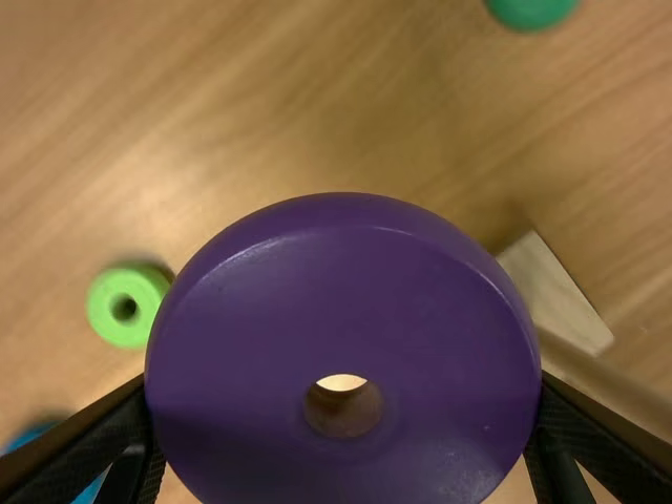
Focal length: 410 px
Q1. So how far away from us is pixel (38, 356) in this picture (inches)? Round it.
A1. Around 11 inches

Q2. Give me the range from the camera to pixel (106, 261). Give it in inches. Round it.
A2. Around 10 inches

Q3. Let me know the depth of pixel (642, 337). Give it in inches. Round it.
A3. Around 10 inches

Q4. Can you tell how far pixel (336, 42) is from the camera (inches)? Round it.
A4. Around 10 inches

